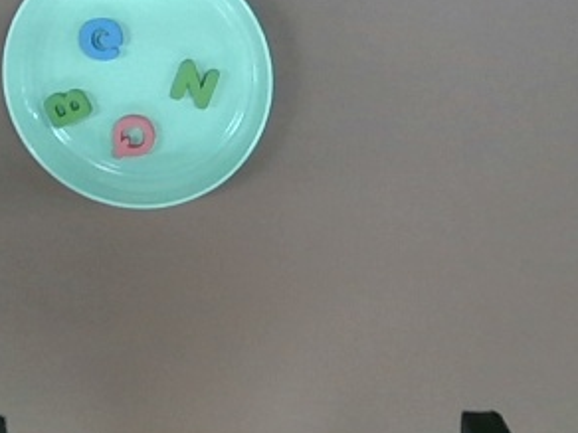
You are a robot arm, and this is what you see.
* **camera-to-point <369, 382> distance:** 69 cm.
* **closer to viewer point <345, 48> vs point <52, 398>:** Point <345, 48>.
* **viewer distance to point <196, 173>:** 60 cm.
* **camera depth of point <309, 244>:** 64 cm.
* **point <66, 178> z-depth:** 59 cm.
